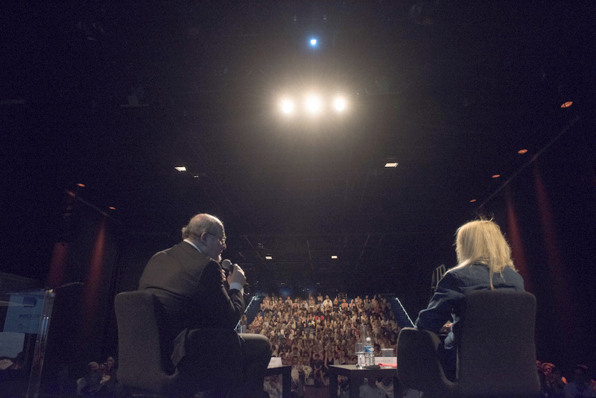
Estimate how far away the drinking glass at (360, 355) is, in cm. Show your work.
Endpoints: (359, 342), (360, 368)
Real size ≈ 19.3 cm
Apparent size = sqrt((360 - 359)^2 + (368 - 342)^2) = 26 px
Focal length ≈ 390 px
Distance from the camera = focal length * real size / apparent size = 390 * 19.3 / 26 = 289.5 cm
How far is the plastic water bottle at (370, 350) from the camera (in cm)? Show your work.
Endpoints: (368, 336), (370, 366)
Real size ≈ 21.3 cm
Apparent size = sqrt((370 - 368)^2 + (366 - 336)^2) = 30 px
Distance from the camera = focal length * real size / apparent size = 390 * 21.3 / 30 = 276.9 cm
